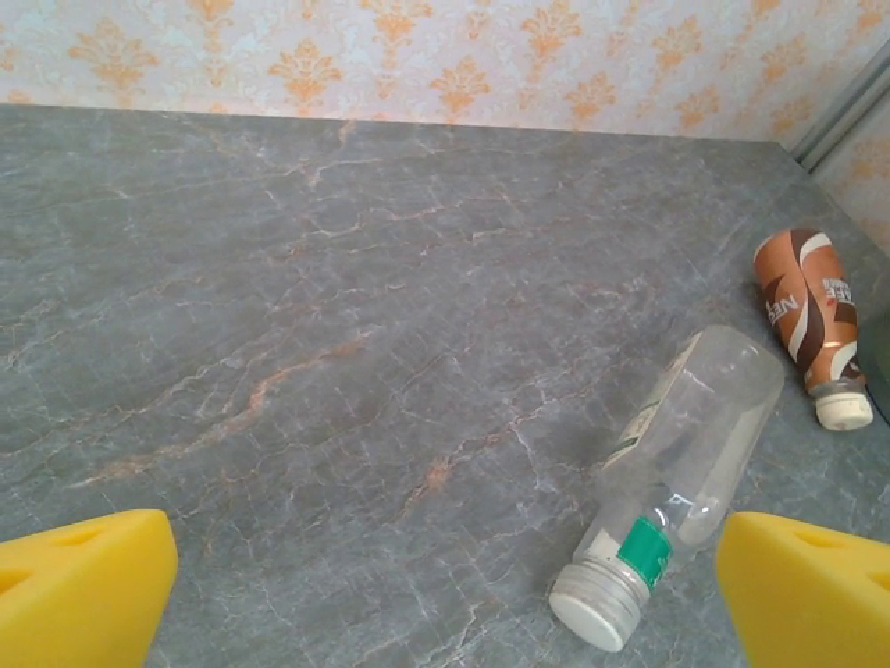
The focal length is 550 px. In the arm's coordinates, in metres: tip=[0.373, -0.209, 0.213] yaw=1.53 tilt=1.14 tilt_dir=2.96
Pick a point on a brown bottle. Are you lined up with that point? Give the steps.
Brown bottle: pixel (804, 313)
Going straight down, the gripper lands: below the image
Error right in the image ≈ 0.331 m
Error up in the image ≈ 0.244 m
Image right, in the arm's axes = (cos(yaw), sin(yaw)) = (cos(1.53), sin(1.53)) = (0.041, 0.999)
Image up, in the arm's axes = (-sin(yaw), cos(yaw)) = (-0.999, 0.041)
Move = error right × image right + error up × image up = 0.331 × (0.041, 0.999) + 0.244 × (-0.999, 0.041) = (-0.230, 0.341) m
Goal = tip + move = (0.373, -0.209) + (-0.230, 0.341) = (0.143, 0.132) m
Distance to move = √((-0.230)² + 0.341²) = 0.411 m
Lined up (within 0.02 m)? 0.411 ≥ 0.02, so no
